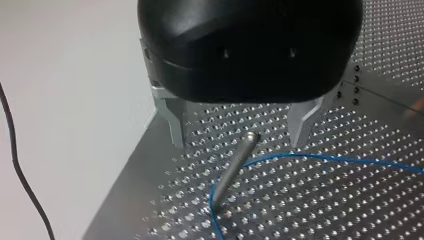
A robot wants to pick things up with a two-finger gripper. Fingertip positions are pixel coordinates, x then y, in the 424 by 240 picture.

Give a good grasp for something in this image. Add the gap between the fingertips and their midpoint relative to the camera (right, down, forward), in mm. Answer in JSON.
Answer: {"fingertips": [[225, 131], [260, 180]], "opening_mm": 51, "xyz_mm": [22, 21, 251]}

